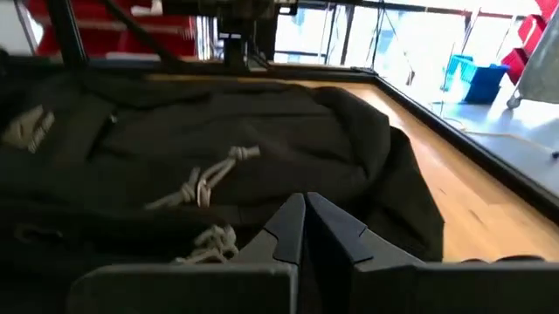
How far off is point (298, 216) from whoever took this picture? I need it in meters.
About 0.081 meters
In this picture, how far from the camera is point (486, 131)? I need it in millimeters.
About 2688 millimeters
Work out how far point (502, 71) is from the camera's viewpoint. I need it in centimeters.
About 327.7 centimeters
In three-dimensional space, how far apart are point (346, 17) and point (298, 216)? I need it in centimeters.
About 380.8 centimeters
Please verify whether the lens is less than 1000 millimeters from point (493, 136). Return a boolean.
False
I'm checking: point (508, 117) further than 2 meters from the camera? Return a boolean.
True
